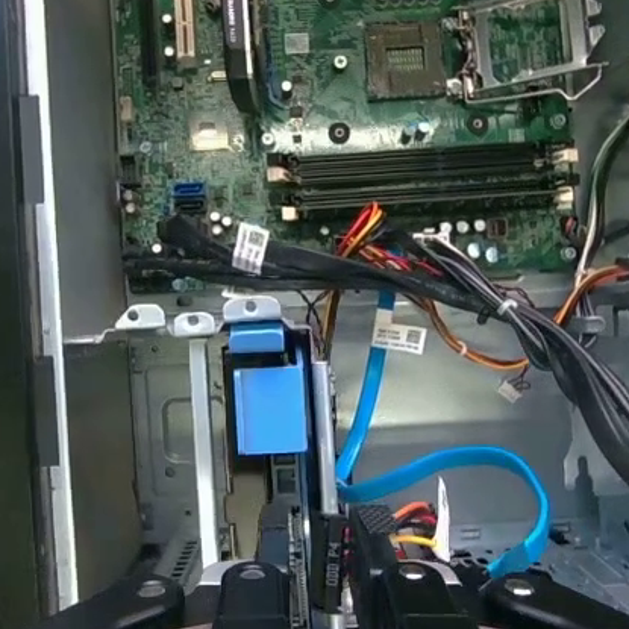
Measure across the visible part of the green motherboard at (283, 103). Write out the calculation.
Physical size ≈ 24.0 cm
Opposite edges: (118, 103), (566, 103)
Size in the image = 566 − 118 = 448 px
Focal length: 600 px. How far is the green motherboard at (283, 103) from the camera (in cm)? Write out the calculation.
Distance from the camera = focal length × physical size ÷ size in the image = 600 × 24.0 ÷ 448 = 32.1 cm
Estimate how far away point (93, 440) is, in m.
0.263
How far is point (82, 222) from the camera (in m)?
0.263
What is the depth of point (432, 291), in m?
0.265
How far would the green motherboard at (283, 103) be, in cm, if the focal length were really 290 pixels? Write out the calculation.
Distance from the camera = focal length × physical size ÷ size in the image = 290 × 24.0 ÷ 448 = 15.5 cm
